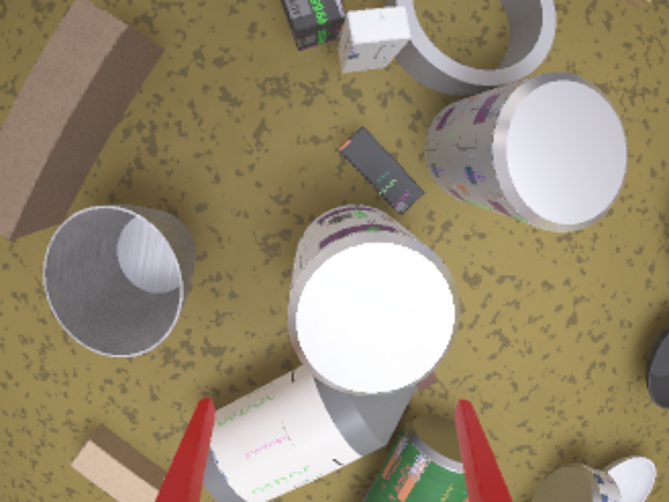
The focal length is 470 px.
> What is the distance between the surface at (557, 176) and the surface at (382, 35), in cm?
9.8
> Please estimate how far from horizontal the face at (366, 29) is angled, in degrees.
1
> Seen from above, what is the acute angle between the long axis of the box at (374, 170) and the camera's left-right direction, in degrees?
46
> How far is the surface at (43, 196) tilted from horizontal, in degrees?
90
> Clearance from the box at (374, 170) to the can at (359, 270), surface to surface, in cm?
0.5
